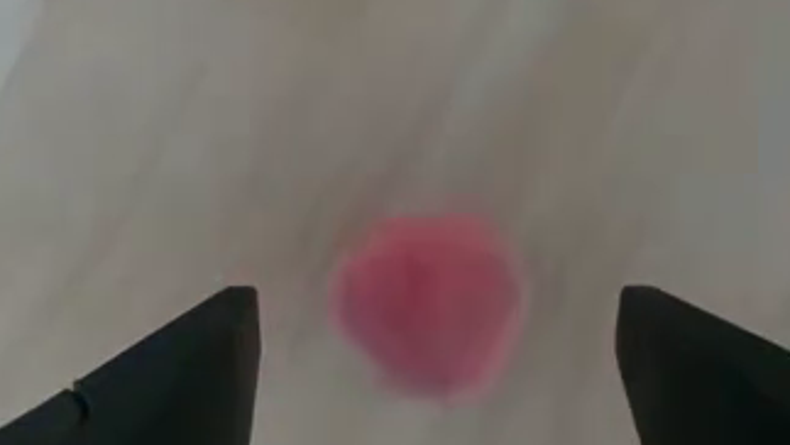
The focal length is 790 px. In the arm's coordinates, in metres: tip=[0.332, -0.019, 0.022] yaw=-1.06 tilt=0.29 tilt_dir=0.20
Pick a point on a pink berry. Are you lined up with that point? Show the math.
Pink berry: pixel (424, 287)
Where the gripper would land: (416, 286)
Offset right in the picture ≈ 0.002 m
Offset up in the picture ≈ 0.000 m
Picture right, in the arm's axes = (cos(yaw), sin(yaw)) = (cos(-1.06), sin(-1.06)) = (0.489, -0.872)
Picture up, in the arm's axes = (-sin(yaw), cos(yaw)) = (0.872, 0.489)
Move = offset right · picture right + offset up · picture up = 0.002 · (0.489, -0.872) + 0.000 · (0.872, 0.489) = (0.001, -0.002) m
New position = tip + move = (0.332, -0.019) + (0.001, -0.002) = (0.333, -0.021) m
Length of the move = √(0.001² + (-0.002)²) = 0.002 m
Lined up (within 0.02 m)? 0.002 < 0.02, so yes
